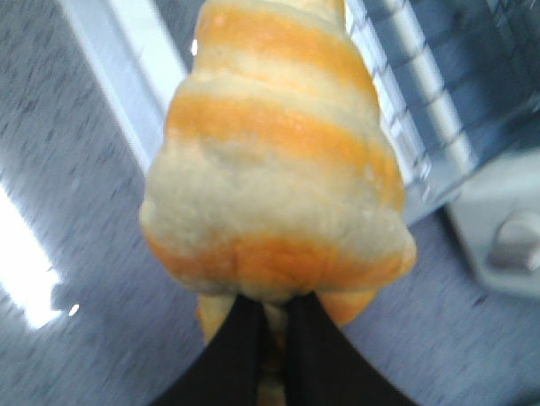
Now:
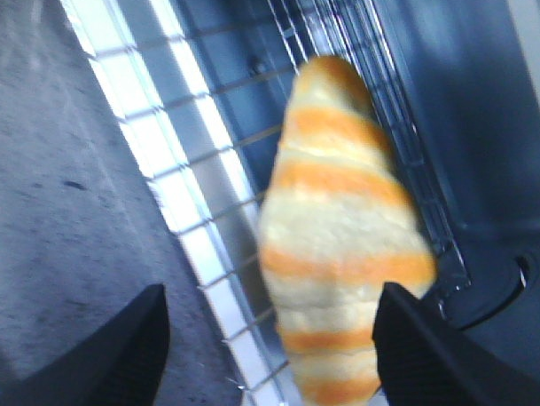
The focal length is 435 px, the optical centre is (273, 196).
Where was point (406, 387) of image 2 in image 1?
on the gripper
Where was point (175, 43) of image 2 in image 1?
out of view
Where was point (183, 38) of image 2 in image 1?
out of view
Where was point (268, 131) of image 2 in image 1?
out of view
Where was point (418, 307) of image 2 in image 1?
on the gripper
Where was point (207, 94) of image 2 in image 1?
out of view
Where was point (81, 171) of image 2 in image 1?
out of view
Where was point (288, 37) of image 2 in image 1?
out of view
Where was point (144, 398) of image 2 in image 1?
on the gripper
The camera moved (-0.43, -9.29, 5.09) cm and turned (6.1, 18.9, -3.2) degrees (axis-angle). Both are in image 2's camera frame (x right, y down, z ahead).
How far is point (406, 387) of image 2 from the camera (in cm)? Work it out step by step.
In image 1: it moves with the camera, so can't triangulate
Depth ~ 8.3 cm
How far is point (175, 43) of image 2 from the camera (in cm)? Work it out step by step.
In image 1: out of view, so can't triangulate
Depth ~ 21.6 cm
